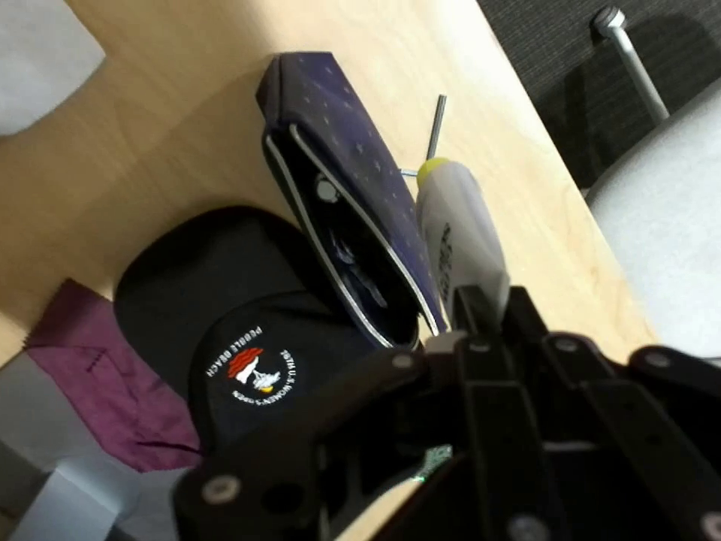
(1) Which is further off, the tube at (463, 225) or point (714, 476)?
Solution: tube at (463, 225)
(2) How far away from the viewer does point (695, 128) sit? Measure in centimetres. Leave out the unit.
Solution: 68.3
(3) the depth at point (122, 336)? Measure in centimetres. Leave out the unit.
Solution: 43.3
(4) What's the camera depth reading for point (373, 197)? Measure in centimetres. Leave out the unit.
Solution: 29.7
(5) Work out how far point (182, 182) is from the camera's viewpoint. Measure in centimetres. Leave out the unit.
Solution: 39.4
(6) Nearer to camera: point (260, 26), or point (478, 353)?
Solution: point (478, 353)
